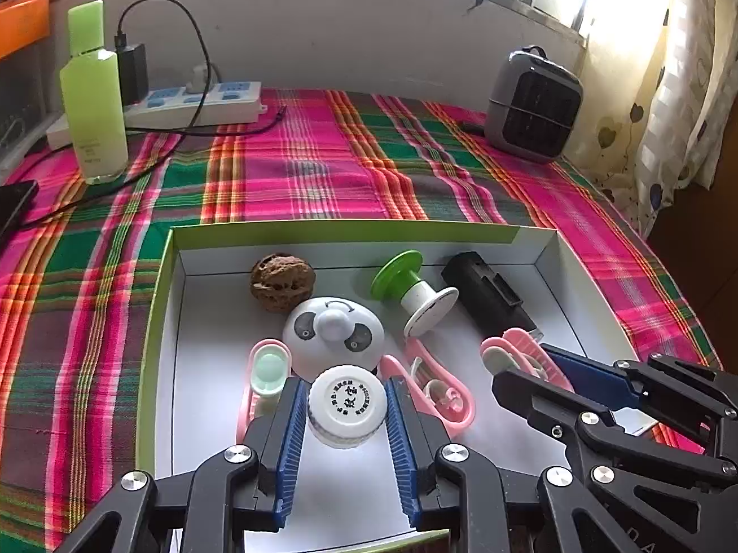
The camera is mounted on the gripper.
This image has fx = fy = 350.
- The white round jar seen at (347, 406) stays put; to reach it, must the grey heater seen at (534, 105) move farther from the camera or closer to it?
- closer
- Taking the green-and-white spool seen at (412, 288) as the fixed target, in which direction, right or left, must the grey heater seen at (534, 105) travel within the frame?
- left
- Which way does the green bottle seen at (93, 91) need to move, left or right, to be horizontally centred in the photo?
- right
- Direction check: does moving the grey heater seen at (534, 105) to the panda-faced white dome seen at (333, 336) mean going left or right in the image?
- left
- Horizontally in the photo, is the path from the walnut seen at (282, 282) to the grey heater seen at (534, 105) to the right or to the left?
- right
